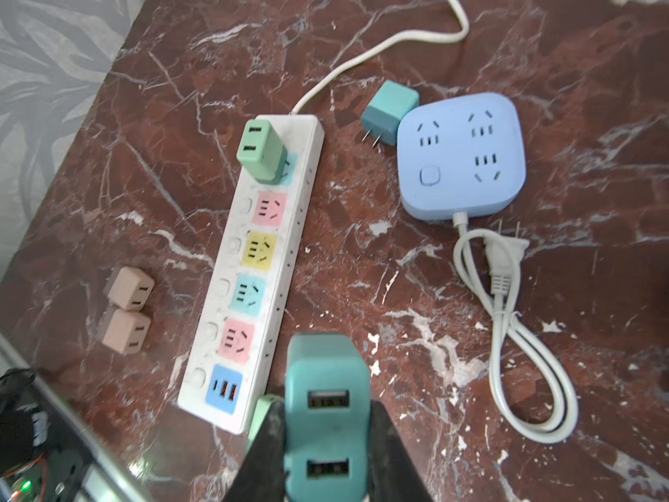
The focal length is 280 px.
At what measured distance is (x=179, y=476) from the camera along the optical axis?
285 millimetres

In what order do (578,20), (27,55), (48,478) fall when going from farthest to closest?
(27,55) > (48,478) > (578,20)

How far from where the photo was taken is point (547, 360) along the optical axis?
221mm

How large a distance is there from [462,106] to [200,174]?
0.312m

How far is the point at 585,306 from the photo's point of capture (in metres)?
0.226

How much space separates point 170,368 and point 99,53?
0.585 metres

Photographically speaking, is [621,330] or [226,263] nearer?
[621,330]

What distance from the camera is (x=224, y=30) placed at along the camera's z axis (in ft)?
1.361

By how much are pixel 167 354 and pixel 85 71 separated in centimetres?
54.6

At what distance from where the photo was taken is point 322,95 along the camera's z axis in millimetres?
340

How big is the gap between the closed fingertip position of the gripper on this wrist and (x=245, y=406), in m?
0.193

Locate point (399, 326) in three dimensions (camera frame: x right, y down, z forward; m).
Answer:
(0.058, 0.064, 0.259)

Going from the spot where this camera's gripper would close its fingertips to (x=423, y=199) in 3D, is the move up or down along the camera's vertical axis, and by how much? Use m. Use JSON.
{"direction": "up", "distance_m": 0.093}

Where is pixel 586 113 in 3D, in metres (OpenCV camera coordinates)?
(0.218, -0.112, 0.256)

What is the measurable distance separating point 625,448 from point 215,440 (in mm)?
337

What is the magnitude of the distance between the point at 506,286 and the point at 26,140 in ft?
2.463

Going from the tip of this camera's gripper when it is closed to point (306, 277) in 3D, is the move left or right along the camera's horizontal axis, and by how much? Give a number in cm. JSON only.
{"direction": "left", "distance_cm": 2.5}

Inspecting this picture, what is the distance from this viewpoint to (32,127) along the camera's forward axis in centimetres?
47.6

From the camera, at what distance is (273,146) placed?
26.6cm

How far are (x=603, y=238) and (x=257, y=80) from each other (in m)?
0.401

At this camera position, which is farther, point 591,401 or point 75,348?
point 75,348

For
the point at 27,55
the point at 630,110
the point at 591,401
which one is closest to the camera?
the point at 591,401

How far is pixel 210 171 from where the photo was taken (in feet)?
1.191

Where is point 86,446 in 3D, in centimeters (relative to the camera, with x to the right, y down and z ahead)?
(-29.4, 21.7, 32.1)

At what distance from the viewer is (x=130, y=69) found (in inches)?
18.19

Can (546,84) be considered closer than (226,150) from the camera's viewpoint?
Yes

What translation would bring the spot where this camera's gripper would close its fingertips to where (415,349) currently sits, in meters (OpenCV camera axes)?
(0.076, 0.030, 0.157)
